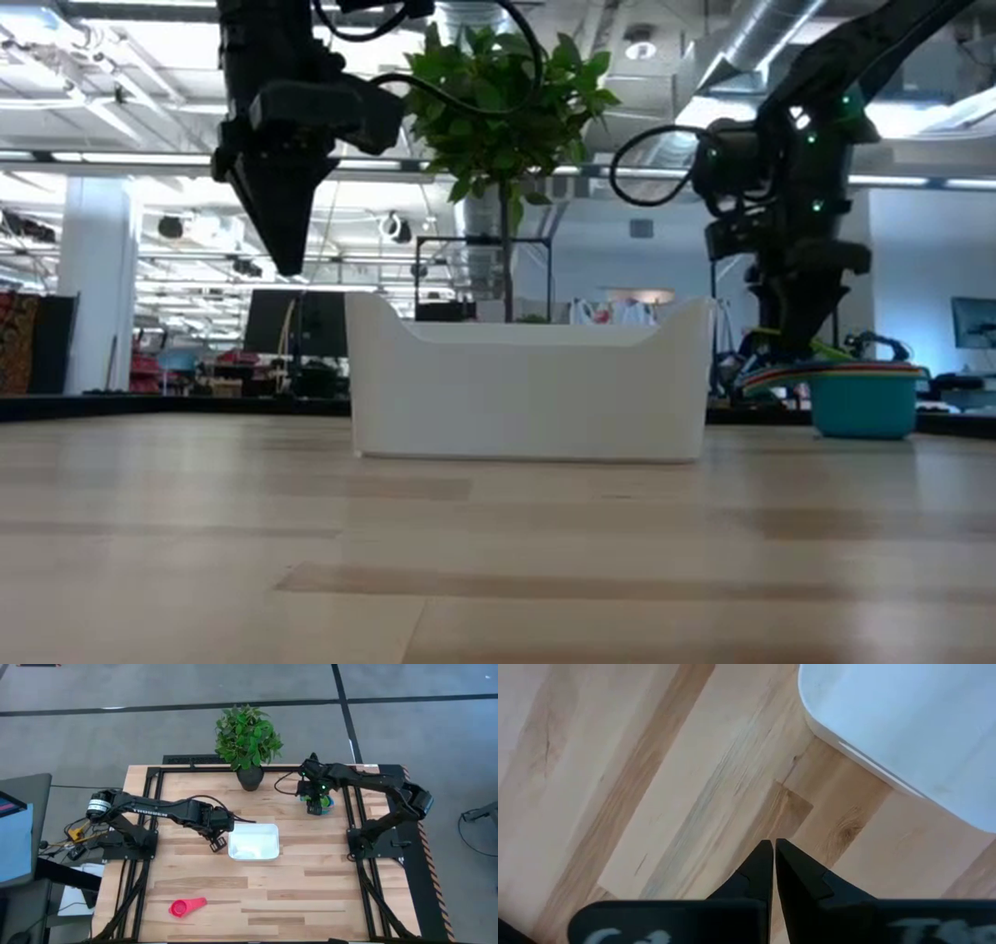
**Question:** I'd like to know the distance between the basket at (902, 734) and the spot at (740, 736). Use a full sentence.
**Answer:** The estimated distance from the spot at (740, 736) to the basket at (902, 734) is 128 mm.

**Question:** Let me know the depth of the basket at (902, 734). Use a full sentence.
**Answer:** The picture puts the basket at (902, 734) at a depth of 195 mm.

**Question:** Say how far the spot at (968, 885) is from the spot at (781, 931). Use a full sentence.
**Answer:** In the real scene, the spot at (968, 885) and the spot at (781, 931) are separated by 163 mm, point to point.

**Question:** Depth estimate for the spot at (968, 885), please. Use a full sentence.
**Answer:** The spot at (968, 885) lies at roughly 208 mm from the camera.

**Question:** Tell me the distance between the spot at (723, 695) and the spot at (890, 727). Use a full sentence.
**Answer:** The distance from the spot at (723, 695) to the spot at (890, 727) is 135 mm.

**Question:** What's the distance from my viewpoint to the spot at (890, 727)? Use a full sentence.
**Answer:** Looking through the camera, the spot at (890, 727) is about 195 mm away.

